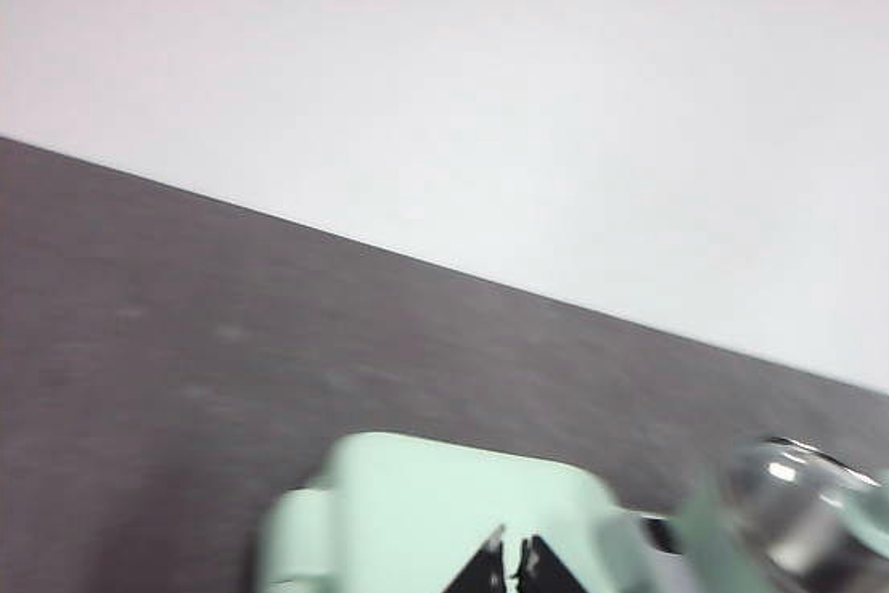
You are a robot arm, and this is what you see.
> The gripper must shift which way to line up with the lid near (835, 537), left or right? Return JSON.
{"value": "right"}
> What advance is still needed to bring the fingertips level with the lid near (835, 537)? In metres, please. Return JSON.
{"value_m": 0.216}
